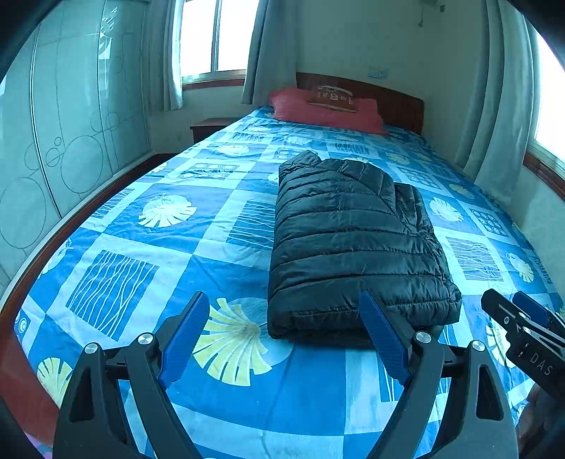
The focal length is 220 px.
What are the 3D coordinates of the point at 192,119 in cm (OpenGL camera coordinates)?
(-93.0, 115.9, -179.4)

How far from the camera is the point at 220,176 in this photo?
21.86 inches

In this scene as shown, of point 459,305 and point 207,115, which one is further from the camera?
point 207,115

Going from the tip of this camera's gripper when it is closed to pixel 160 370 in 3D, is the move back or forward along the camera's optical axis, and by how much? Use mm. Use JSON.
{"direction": "back", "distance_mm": 75}

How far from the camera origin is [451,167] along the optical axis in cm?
94.5

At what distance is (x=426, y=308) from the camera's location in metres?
0.19

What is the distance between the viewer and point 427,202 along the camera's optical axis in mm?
564

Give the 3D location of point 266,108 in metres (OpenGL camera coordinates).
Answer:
(-0.150, 1.005, -1.505)

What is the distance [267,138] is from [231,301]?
2.714 feet

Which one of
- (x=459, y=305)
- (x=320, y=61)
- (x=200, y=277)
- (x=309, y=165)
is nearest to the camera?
(x=459, y=305)

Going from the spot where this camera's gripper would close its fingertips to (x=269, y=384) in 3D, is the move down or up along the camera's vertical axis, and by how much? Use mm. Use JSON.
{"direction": "down", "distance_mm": 126}

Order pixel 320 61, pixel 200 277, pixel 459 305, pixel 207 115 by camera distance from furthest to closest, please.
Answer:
pixel 207 115 > pixel 320 61 > pixel 200 277 > pixel 459 305

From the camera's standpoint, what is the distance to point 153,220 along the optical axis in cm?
38.6

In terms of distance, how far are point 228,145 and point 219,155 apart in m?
0.12

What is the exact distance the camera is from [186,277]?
0.29 metres

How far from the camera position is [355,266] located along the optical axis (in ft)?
0.74

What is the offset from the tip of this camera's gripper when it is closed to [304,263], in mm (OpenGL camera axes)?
(22, 3, -110)

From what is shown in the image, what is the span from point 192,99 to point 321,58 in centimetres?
127.0

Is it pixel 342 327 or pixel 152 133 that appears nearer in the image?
pixel 342 327

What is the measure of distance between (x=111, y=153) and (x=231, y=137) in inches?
61.97

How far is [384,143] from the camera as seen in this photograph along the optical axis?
1085 millimetres

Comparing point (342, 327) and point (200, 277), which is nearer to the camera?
point (342, 327)

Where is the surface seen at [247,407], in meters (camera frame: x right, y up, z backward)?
(-0.039, -0.178, -0.168)

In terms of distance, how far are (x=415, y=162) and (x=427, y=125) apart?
922mm

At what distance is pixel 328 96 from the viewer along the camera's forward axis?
1.26 metres

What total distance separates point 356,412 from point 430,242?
249mm

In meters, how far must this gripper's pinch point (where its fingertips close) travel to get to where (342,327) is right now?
0.11
